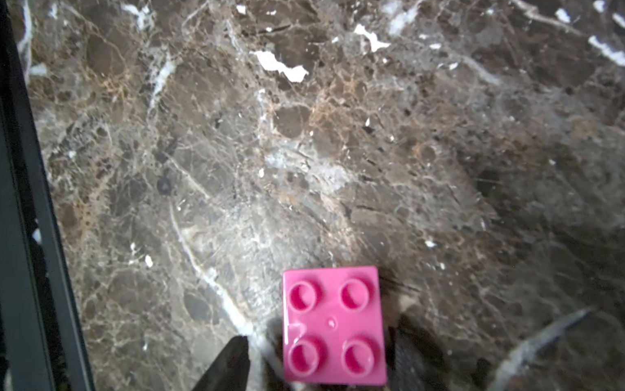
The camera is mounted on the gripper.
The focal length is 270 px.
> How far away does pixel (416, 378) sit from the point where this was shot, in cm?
7.2 cm
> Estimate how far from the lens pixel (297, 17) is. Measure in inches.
5.4 in
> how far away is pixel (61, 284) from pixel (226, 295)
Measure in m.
0.089 m
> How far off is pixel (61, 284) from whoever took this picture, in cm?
13.7 cm
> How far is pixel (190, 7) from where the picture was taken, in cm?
15.5 cm
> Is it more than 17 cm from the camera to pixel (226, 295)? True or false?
False
